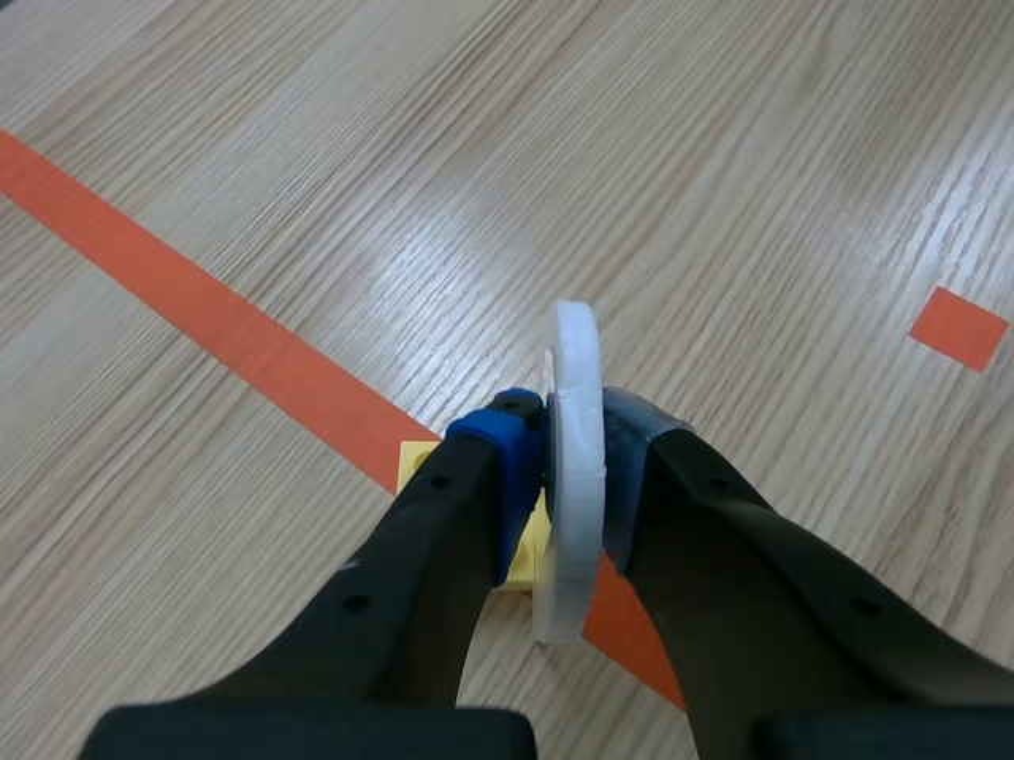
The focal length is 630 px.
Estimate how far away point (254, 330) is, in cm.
19.3
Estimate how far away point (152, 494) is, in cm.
17.4
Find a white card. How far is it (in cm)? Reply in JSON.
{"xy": [572, 459], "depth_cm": 9.1}
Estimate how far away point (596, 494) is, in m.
0.090
